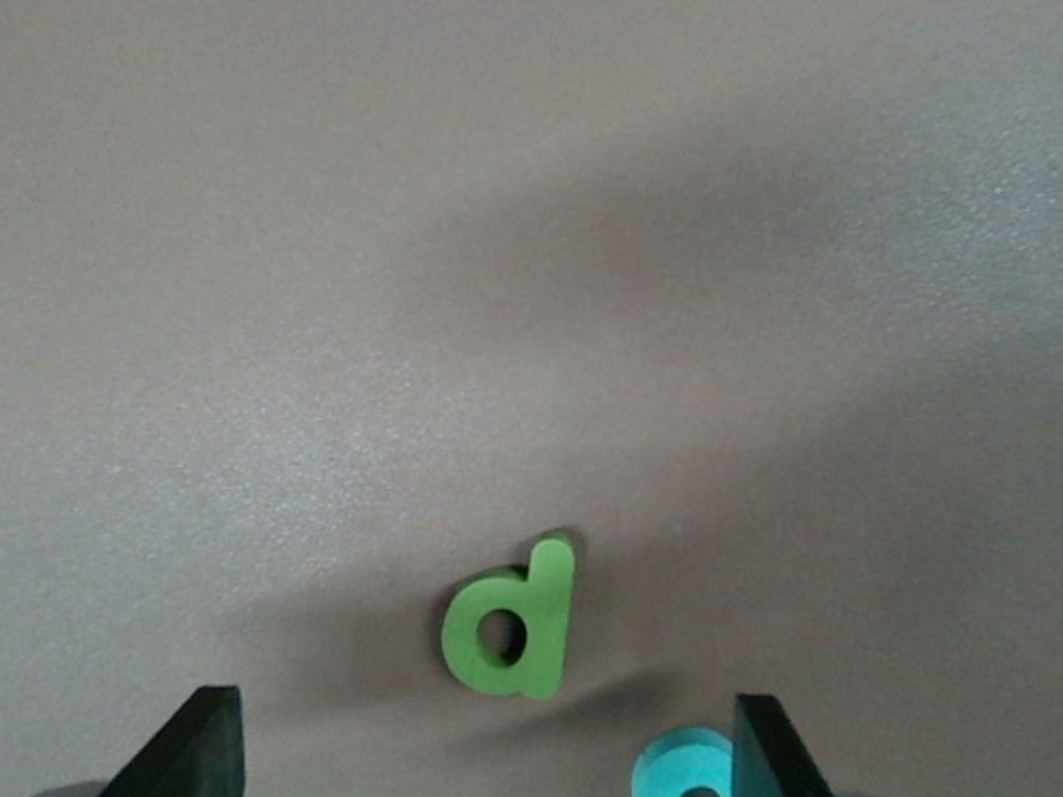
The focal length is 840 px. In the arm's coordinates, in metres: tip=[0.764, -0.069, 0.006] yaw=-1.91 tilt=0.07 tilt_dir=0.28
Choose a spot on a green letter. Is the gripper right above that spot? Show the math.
Green letter: pixel (512, 621)
Spot straight below the gripper: (492, 719)
Gap right in the image ≈ 0.004 m
Gap up in the image ≈ 0.021 m
Image right, in the arm's axes = (cos(yaw), sin(yaw)) = (cos(-1.91), sin(-1.91)) = (-0.333, -0.943)
Image up, in the arm's axes = (-sin(yaw), cos(yaw)) = (0.943, -0.333)
Move = gap right × image right + gap up × image up = 0.004 × (-0.333, -0.943) + 0.021 × (0.943, -0.333) = (0.018, -0.011) m
New position = tip + move = (0.764, -0.069) + (0.018, -0.011) = (0.782, -0.080) m
Distance to move = √(0.018² + (-0.011)²) = 0.021 m
Lined up (within 0.02 m)? 0.021 ≥ 0.02, so no
